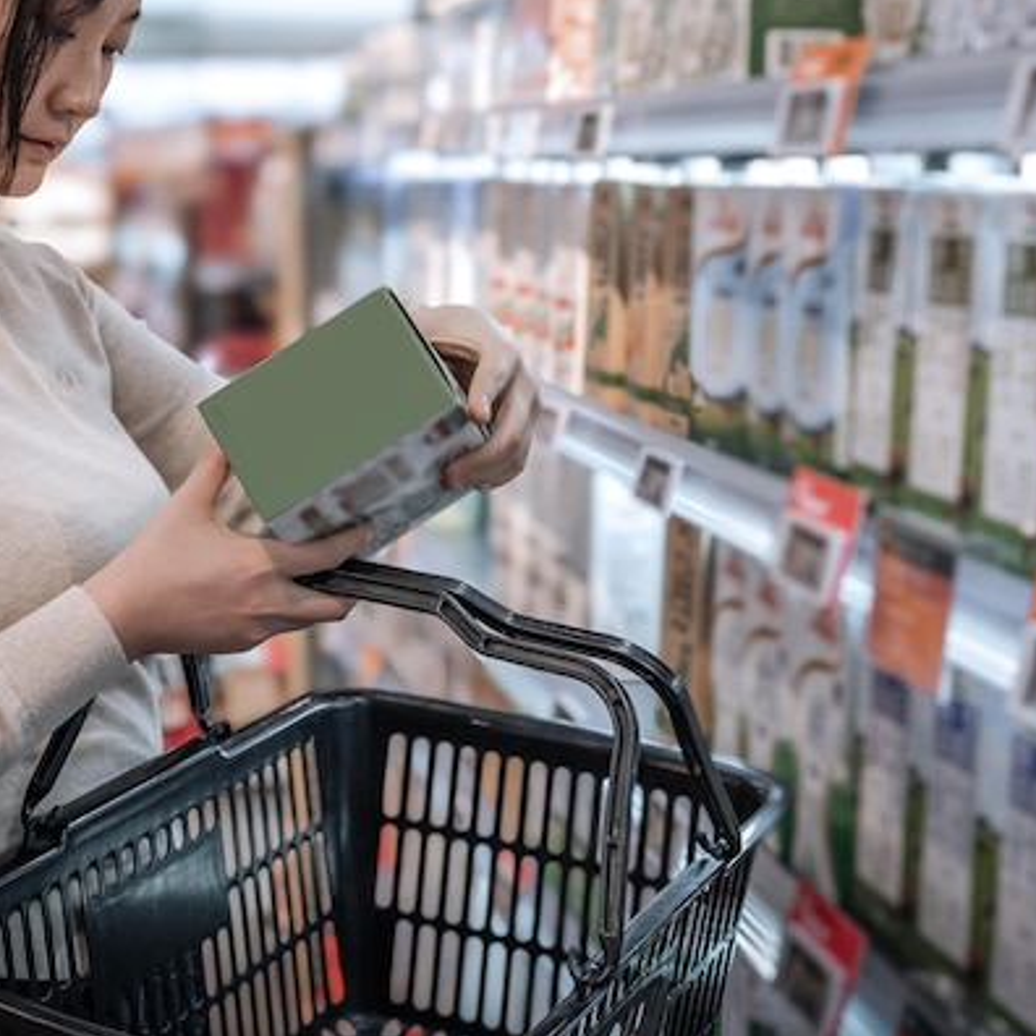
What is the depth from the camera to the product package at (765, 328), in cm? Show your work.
Opposite edges: (765, 189), (765, 465)
True size parallel to the image plane ~ 30.9 cm
Apparent size = 465 - 189 = 276 px
Focal length ~ 1750 px
Depth = focal length * true size / apparent size = 1750 * 30.9 / 276 = 195.9 cm
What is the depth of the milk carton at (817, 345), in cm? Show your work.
Opposite edges: (823, 189), (803, 462)
True size parallel to the image plane ~ 28.9 cm
Apparent size = sqrt((823 - 803)**2 + (462 - 189)**2) = 274 px
Depth = focal length * true size / apparent size = 1750 * 28.9 / 274 = 184.6 cm
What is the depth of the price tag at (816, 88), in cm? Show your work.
Opposite edges: (834, 39), (804, 155)
True size parallel to the image plane ~ 11.6 cm
Apparent size = sqrt((834 - 804)**2 + (155 - 39)**2) = 120 px
Depth = focal length * true size / apparent size = 1750 * 11.6 / 120 = 169.2 cm
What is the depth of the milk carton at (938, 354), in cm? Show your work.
Opposite edges: (955, 191), (928, 511)
True size parallel to the image plane ~ 29.2 cm
Apparent size = sqrt((955 - 928)**2 + (511 - 191)**2) = 321 px
Depth = focal length * true size / apparent size = 1750 * 29.2 / 321 = 159.2 cm
